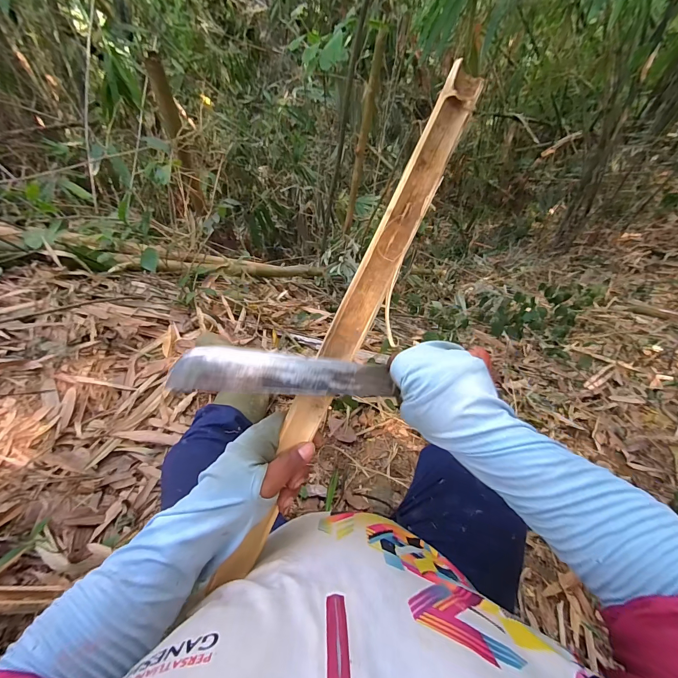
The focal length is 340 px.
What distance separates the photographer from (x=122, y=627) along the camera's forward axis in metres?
0.29

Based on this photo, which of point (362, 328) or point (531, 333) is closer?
point (362, 328)

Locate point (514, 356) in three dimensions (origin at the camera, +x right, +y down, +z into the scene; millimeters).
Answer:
(927, 93, 1784)

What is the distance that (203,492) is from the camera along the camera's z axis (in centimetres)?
32.2

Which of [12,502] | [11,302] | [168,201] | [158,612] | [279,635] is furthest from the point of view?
[168,201]

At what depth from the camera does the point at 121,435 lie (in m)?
0.86

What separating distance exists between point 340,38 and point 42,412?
213.7cm

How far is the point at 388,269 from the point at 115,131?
2436 millimetres

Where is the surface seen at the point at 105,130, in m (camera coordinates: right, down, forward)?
(-1.362, -1.220, 2.014)

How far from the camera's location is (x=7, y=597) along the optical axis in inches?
23.93

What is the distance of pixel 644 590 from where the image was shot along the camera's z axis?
10.34 inches

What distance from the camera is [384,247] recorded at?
1.192ft

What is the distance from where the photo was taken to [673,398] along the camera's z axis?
1648mm

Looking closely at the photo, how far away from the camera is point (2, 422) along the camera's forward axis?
0.84 meters

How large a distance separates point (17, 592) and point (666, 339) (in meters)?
3.08

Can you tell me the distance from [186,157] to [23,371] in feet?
6.76

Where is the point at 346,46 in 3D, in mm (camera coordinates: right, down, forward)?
(43, -1555, 1809)

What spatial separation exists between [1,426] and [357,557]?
979 mm

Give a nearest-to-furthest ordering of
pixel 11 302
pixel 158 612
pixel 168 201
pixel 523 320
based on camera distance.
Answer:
pixel 158 612, pixel 11 302, pixel 523 320, pixel 168 201

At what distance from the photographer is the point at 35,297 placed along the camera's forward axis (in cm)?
107.0

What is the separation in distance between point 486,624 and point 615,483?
0.17m

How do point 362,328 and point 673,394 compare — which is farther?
point 673,394

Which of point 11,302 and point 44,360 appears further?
point 11,302
